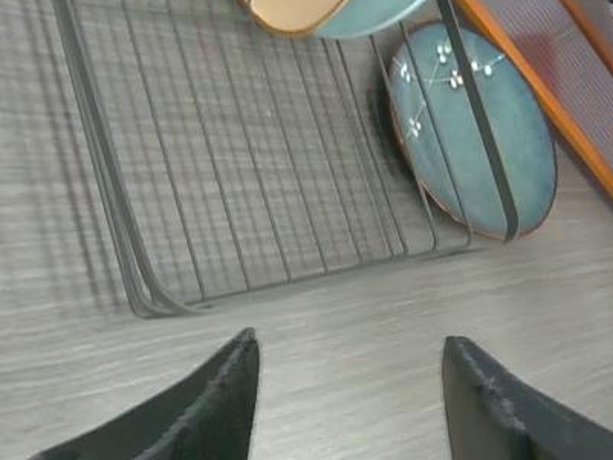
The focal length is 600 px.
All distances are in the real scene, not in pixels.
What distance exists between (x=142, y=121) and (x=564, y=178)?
447 mm

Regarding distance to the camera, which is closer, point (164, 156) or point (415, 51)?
point (164, 156)

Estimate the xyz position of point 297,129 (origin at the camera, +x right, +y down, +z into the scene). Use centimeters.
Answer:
(-0.6, -7.5, 46.1)

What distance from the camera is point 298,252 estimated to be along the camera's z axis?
1.405 ft

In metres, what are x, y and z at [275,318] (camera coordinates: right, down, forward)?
(-0.020, 0.059, 0.402)

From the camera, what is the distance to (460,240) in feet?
1.70

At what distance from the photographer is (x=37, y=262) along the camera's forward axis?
34.1cm

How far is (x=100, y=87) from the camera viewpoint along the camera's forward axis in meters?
0.39

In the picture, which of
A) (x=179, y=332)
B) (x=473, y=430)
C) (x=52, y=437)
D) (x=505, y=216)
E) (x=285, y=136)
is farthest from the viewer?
(x=505, y=216)

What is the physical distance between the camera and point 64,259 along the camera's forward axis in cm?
34.8

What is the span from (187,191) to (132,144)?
0.143 ft

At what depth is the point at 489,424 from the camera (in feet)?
0.29

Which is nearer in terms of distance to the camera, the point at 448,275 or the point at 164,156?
the point at 164,156

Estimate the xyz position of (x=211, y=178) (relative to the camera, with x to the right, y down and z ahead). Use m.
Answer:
(-0.062, -0.034, 0.411)

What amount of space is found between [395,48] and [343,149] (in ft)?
0.43

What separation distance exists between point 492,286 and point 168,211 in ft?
0.96

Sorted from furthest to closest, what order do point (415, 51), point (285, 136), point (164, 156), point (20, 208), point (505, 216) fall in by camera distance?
1. point (415, 51)
2. point (505, 216)
3. point (285, 136)
4. point (164, 156)
5. point (20, 208)

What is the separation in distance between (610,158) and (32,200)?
0.60 metres

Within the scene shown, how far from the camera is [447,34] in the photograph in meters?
0.56

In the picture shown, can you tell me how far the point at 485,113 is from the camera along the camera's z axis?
0.55 m

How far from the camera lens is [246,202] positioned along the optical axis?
419mm

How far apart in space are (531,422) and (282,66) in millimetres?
421

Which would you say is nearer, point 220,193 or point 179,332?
point 179,332
